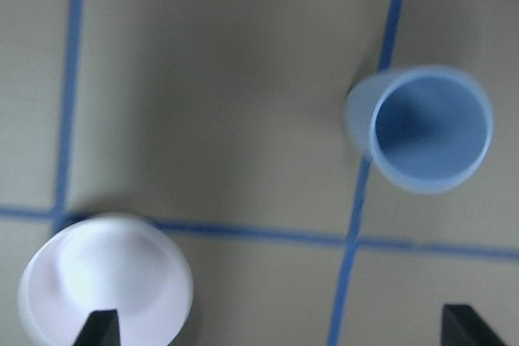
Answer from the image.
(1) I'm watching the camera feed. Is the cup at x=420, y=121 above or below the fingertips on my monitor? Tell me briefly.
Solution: The cup at x=420, y=121 appears above the fingertips in the image.
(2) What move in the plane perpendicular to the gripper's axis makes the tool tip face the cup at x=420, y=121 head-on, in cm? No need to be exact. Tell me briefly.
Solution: About 13 cm right and 3 cm up.
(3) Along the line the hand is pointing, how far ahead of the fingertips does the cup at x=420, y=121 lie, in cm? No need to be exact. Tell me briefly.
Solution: Looks like 26 cm.
